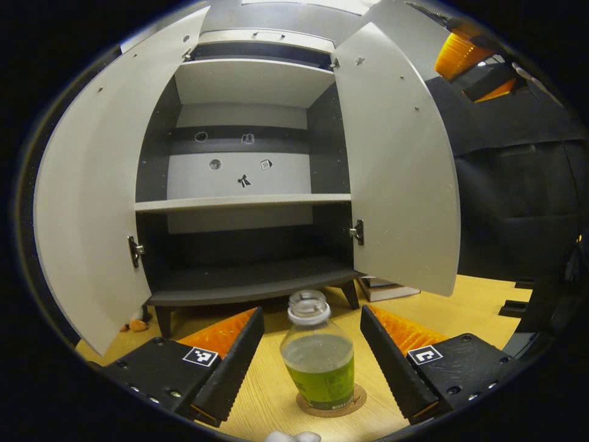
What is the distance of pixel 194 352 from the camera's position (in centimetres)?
6.7

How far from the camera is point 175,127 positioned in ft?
1.609

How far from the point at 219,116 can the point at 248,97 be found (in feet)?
0.397

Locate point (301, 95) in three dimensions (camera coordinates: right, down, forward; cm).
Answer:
(0.9, -49.3, 55.7)

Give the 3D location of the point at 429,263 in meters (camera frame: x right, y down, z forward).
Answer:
(0.207, 0.074, 0.249)

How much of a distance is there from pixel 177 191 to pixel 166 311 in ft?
1.300

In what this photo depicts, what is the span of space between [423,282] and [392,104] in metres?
0.362

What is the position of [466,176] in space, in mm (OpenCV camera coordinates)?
(966, -302, 782)

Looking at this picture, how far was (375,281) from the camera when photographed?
1.532 feet

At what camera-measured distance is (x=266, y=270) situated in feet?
1.674

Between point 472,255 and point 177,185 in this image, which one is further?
point 472,255

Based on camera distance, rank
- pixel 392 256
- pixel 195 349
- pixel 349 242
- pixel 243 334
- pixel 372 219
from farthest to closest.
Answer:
pixel 349 242, pixel 372 219, pixel 392 256, pixel 243 334, pixel 195 349

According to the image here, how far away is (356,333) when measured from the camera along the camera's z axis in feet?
1.112

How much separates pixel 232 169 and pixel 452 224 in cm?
59.8

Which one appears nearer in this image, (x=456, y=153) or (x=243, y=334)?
(x=243, y=334)

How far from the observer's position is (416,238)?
0.901 ft

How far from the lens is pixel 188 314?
0.443m

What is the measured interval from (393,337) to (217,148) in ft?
2.192

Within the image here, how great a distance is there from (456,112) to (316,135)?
0.971 metres

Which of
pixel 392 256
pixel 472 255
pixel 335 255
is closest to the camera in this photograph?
pixel 392 256

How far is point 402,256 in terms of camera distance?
303mm

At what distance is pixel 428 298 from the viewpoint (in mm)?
405

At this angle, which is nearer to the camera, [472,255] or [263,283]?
[263,283]
